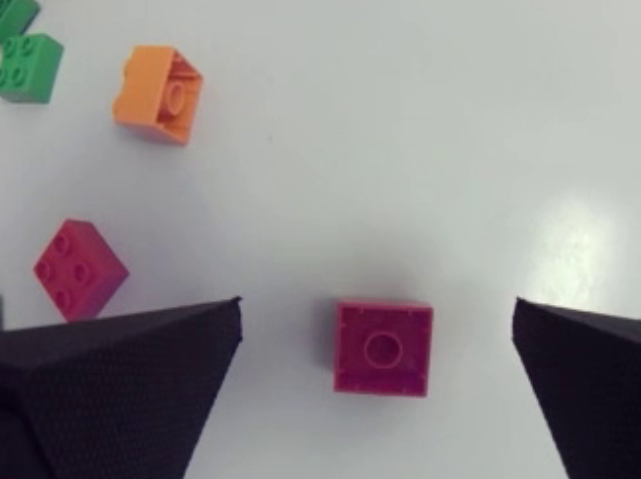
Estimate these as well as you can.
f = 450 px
Input: what is distance of the red brick near 383,347 to the camera
A) 0.234 m
B) 0.148 m
Output: B
Input: open gripper how much for the red brick near 383,347?
A) 0.016 m
B) 0.068 m
C) 0.008 m
D) 0.033 m
Output: D
